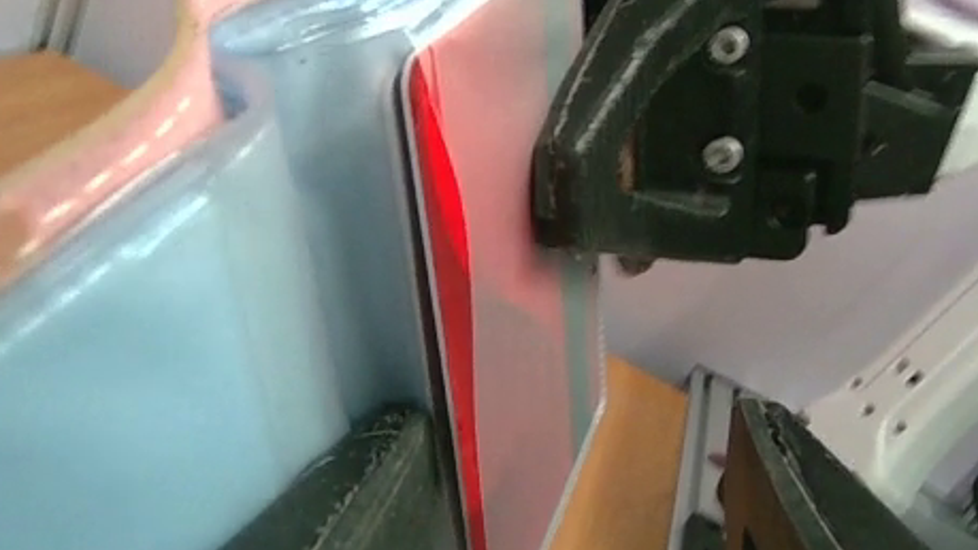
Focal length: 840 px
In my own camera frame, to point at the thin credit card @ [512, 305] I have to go up.
